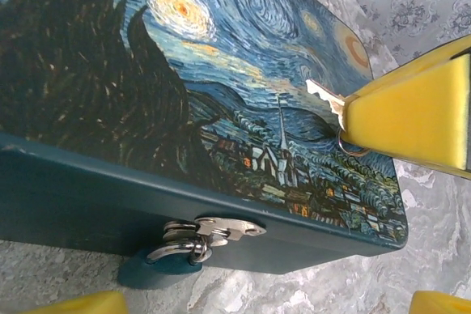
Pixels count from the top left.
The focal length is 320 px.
Hey, can you tell whether the gripper is left or right of the tiny teal padlock located at x=158, y=270 in this picture?
Right.
For reaching the starry-night painted box located at x=202, y=100, does the tiny teal padlock located at x=158, y=270 go up or down in the picture?
Up.
Should the gripper move to the right or to the left in order to pull away from the starry-night painted box located at x=202, y=100?
Right.
